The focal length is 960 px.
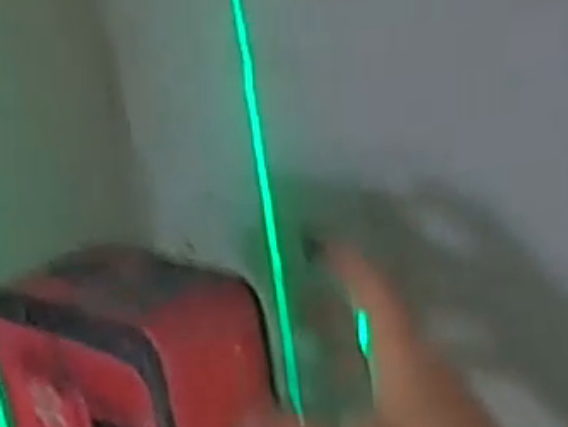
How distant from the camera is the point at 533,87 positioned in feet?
1.408

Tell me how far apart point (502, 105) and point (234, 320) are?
0.160 m

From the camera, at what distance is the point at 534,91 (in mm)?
429

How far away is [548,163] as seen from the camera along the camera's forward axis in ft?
1.417

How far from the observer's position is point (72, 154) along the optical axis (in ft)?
2.043

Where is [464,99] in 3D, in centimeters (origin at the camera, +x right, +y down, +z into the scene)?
(8.5, -5.3, 45.4)

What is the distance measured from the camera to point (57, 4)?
1.978 feet

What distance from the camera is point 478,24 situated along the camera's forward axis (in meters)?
0.441

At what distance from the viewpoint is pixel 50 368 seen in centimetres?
41.2

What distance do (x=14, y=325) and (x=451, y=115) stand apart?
221mm

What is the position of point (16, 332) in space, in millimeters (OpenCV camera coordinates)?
(-115, 51, 419)

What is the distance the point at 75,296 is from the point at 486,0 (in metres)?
0.221

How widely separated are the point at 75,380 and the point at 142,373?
0.051m

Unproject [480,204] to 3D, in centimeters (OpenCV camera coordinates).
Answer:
(9.4, -0.5, 45.9)

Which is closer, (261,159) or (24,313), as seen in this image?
(24,313)

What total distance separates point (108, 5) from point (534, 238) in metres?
0.312

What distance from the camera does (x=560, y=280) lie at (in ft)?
1.451

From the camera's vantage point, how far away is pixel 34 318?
1.322ft

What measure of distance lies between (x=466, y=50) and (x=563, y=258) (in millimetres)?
106
